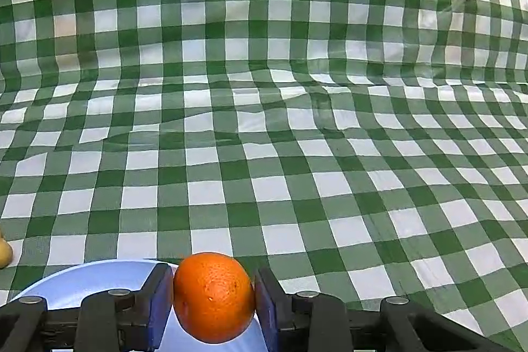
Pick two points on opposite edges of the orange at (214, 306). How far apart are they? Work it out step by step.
Actual span ~ 3.2 cm
Edges: (214, 252), (214, 343)
Span in the image = 343 - 252 = 91 px
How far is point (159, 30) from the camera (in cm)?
53.7
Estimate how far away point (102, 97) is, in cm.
50.8
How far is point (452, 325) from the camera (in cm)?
7.5
